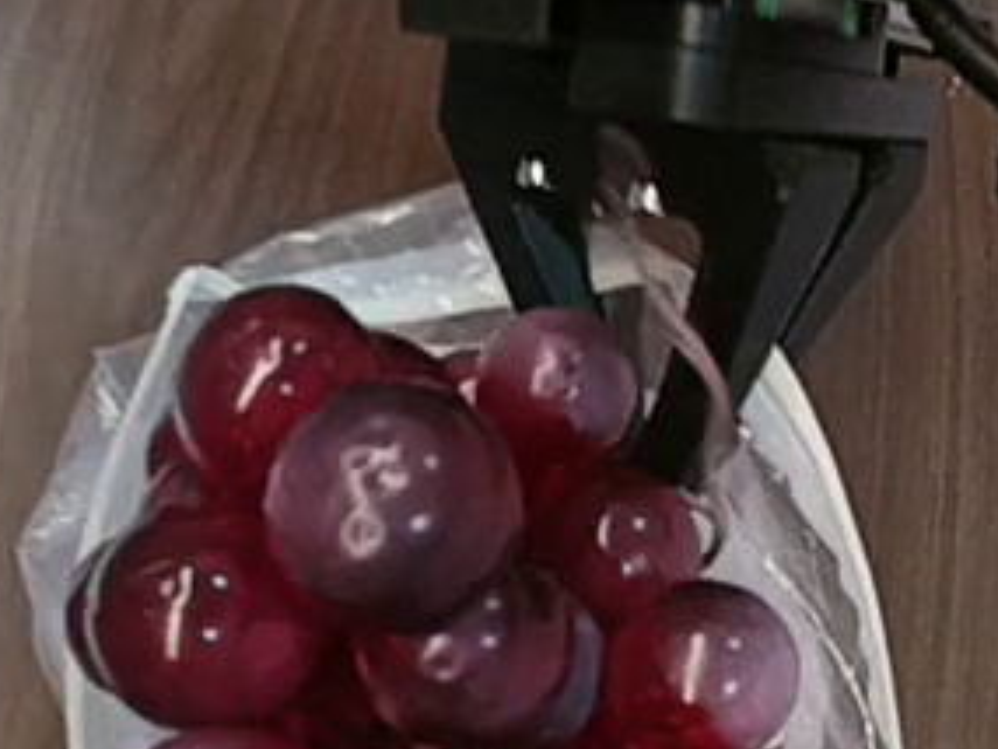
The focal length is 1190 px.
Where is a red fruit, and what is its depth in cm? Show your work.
Location: (274, 355)
Edges: (190, 446), (334, 303)
Span in pixels = √((334 - 190)² + (446 - 303)²) = 203 px
Physical span ≈ 1.9 cm
Distance = focal length × physical span / span in pixels = 1190 × 1.9 / 203 = 11.1 cm
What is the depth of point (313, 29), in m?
0.415
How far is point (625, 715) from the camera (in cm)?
11.1
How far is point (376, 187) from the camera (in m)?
0.406
